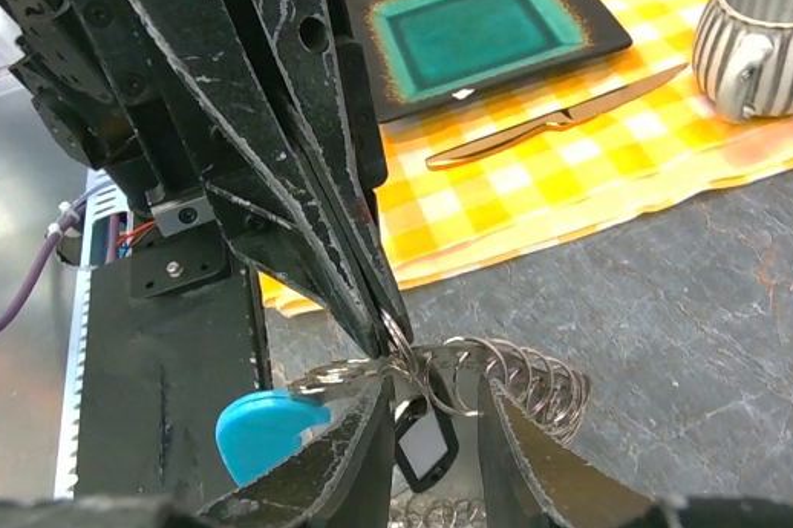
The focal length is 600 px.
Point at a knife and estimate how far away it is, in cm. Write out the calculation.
Pixel: (577, 114)
Endpoints: (429, 167), (672, 78)
Span in the image = √((672 − 429)² + (167 − 78)²) = 259 px
True span ≈ 19.6 cm
Depth = focal length × true span ÷ span in the image = 600 × 19.6 ÷ 259 = 45.4 cm
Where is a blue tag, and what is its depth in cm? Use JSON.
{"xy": [257, 430], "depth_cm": 18.1}
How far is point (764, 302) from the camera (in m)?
0.34
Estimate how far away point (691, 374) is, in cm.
32.2
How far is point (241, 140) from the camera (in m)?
0.14
